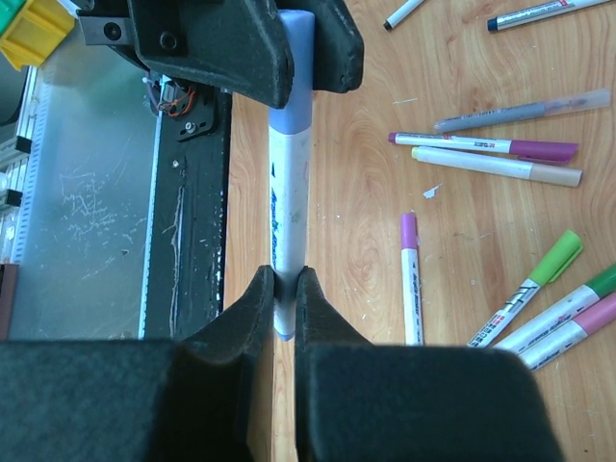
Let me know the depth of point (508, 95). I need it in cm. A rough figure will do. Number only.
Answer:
30
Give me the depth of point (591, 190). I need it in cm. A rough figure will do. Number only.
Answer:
26
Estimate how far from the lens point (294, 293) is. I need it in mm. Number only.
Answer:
145
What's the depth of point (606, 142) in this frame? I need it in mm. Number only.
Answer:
261
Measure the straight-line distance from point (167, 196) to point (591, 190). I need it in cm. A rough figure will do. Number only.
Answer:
44
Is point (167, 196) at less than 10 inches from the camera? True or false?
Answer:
False
